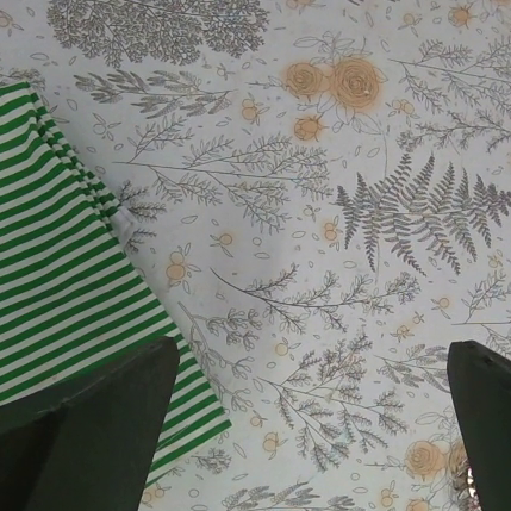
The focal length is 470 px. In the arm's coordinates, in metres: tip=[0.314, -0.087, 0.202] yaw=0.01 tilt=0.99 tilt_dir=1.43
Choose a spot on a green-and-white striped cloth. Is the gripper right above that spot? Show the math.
Green-and-white striped cloth: at (42, 298)
Spot straight below the gripper: (252, 341)
Error right in the picture ≈ -0.138 m
Error up in the picture ≈ 0.027 m
Picture right, in the arm's axes = (cos(yaw), sin(yaw)) = (cos(0.01), sin(0.01)) = (1.000, 0.010)
Picture up, in the arm's axes = (-sin(yaw), cos(yaw)) = (-0.010, 1.000)
Move = error right · picture right + error up · picture up = -0.138 · (1.000, 0.010) + 0.027 · (-0.010, 1.000) = (-0.138, 0.026) m
Target = tip + move = (0.314, -0.087) + (-0.138, 0.026) = (0.176, -0.061) m
Length of the move = √((-0.138)² + 0.026²) = 0.140 m
Lined up (within 0.02 m)? 0.140 ≥ 0.02, so no
